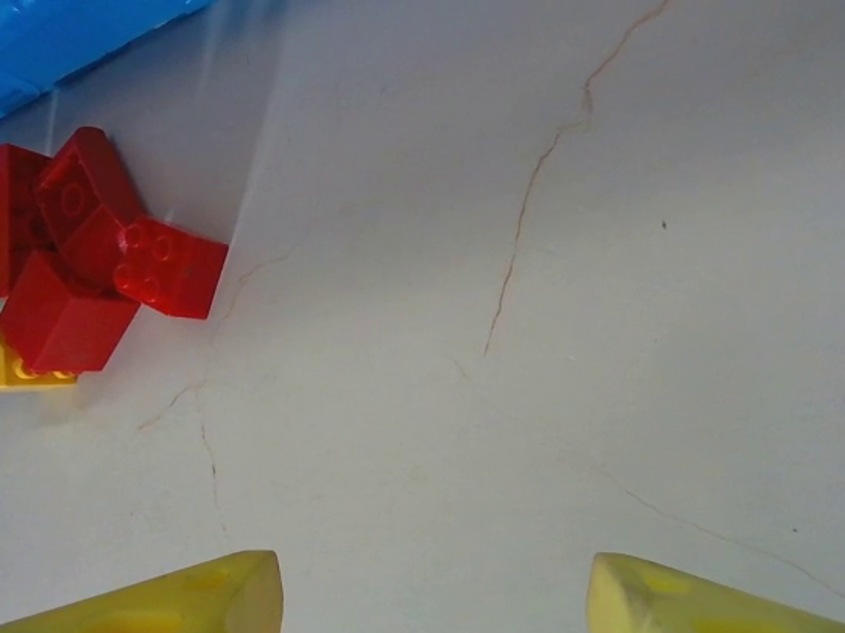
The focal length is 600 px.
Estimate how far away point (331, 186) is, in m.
0.216
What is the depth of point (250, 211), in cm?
23.1
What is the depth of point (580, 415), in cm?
17.9
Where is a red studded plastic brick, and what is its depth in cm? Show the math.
Position in the image: (171, 267)
Opposite edges: (125, 255), (215, 285)
Apparent size = √((215 − 125)² + (285 − 255)²) = 95 px
True size ≈ 3.4 cm
Distance = focal length × true size ÷ apparent size = 600 × 3.4 ÷ 95 = 21.5 cm
